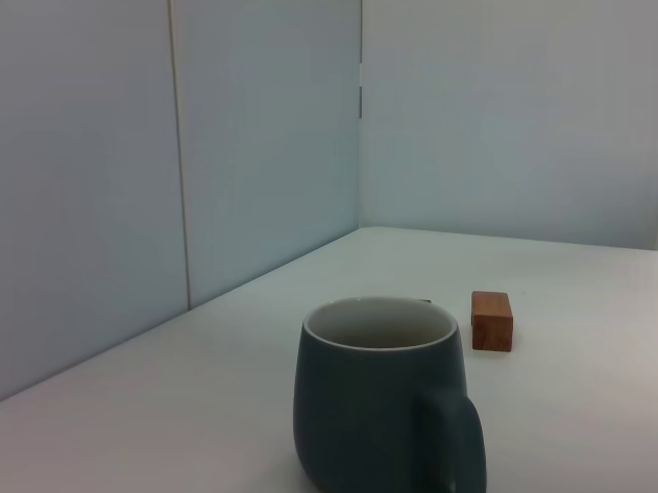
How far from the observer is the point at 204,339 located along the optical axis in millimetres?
534

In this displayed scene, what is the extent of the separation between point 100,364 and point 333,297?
23.2cm

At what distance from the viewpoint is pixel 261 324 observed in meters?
0.56

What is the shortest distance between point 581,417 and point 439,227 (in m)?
0.53

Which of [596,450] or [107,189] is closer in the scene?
[596,450]

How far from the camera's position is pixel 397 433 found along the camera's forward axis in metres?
0.29

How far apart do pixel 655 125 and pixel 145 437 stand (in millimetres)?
698

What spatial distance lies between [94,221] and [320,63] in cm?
40.2

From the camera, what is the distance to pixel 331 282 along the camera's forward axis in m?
0.68

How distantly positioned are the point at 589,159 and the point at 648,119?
8.0cm

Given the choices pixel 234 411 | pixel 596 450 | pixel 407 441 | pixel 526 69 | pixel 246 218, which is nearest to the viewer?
pixel 407 441

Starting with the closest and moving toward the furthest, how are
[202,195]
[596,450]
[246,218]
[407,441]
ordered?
[407,441] < [596,450] < [202,195] < [246,218]

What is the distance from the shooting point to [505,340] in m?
0.50

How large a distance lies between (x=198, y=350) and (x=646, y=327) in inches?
14.76

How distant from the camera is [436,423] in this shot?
10.99 inches

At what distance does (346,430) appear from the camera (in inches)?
11.62

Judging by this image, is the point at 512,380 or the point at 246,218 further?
the point at 246,218

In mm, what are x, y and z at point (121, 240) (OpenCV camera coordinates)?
(-167, -5, 512)

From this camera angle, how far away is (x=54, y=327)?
0.46 m

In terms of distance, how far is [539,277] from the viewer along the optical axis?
0.69 m

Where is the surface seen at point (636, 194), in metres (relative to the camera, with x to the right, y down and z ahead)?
(0.386, -0.066, 0.812)

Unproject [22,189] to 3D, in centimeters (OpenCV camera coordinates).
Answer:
(-20.5, -3.8, 42.6)

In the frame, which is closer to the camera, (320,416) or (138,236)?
(320,416)
